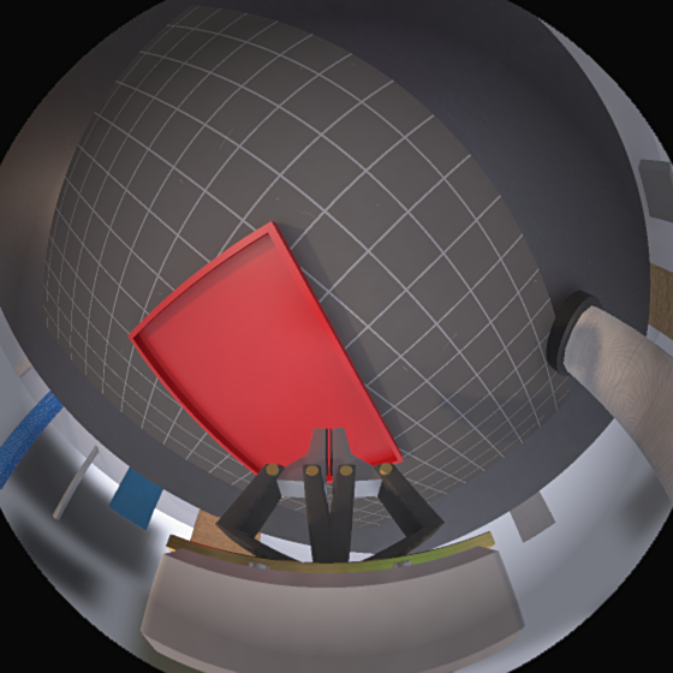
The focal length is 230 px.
Query: At what distance from the camera does the tray located at (x=260, y=358) appear? Use mm. Just the number.
Result: 156
Query: Can you tell how far the spot at pixel (x=501, y=339) is from the camera? Use mm. Just the number.
Result: 158
Query: Depth estimate for the spot at pixel (x=340, y=99), please. Use mm. Just the number.
Result: 86
